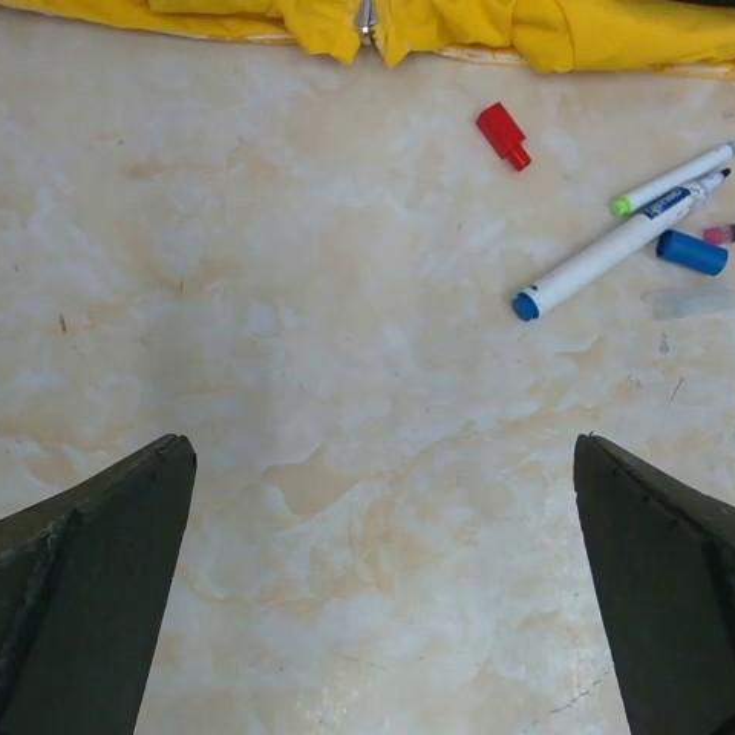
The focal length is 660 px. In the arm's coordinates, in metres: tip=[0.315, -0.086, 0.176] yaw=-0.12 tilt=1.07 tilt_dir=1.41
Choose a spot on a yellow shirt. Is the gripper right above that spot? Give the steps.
Yellow shirt: pixel (665, 37)
Spot straight below the gripper: (352, 477)
Gap right in the picture ≈ 0.149 m
Gap up in the picture ≈ 0.211 m
Picture right, in the arm's axes = (cos(yaw), sin(yaw)) = (cos(-0.12), sin(-0.12)) = (0.993, -0.120)
Picture up, in the arm's axes = (-sin(yaw), cos(yaw)) = (0.120, 0.993)
Move = gap right × picture right + gap up × picture up = 0.149 × (0.993, -0.120) + 0.211 × (0.120, 0.993) = (0.173, 0.192) m
Target = tip + move = (0.315, -0.086) + (0.173, 0.192) = (0.488, 0.106) m
Length of the move = √(0.173² + 0.192²) = 0.258 m
Lined up (within 0.02 m)? 0.258 ≥ 0.02, so no
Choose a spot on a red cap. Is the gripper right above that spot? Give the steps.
Red cap: pixel (503, 133)
Spot straight below the gripper: (352, 477)
Gap right in the picture ≈ 0.072 m
Gap up in the picture ≈ 0.167 m
Picture right, in the arm's axes = (cos(yaw), sin(yaw)) = (cos(-0.12), sin(-0.12)) = (0.993, -0.120)
Picture up, in the arm's axes = (-sin(yaw), cos(yaw)) = (0.120, 0.993)
Move = gap right × picture right + gap up × picture up = 0.072 × (0.993, -0.120) + 0.167 × (0.120, 0.993) = (0.092, 0.157) m
Target = tip + move = (0.315, -0.086) + (0.092, 0.157) = (0.407, 0.071) m
Length of the move = √(0.092² + 0.157²) = 0.182 m
Lined up (within 0.02 m)? 0.182 ≥ 0.02, so no
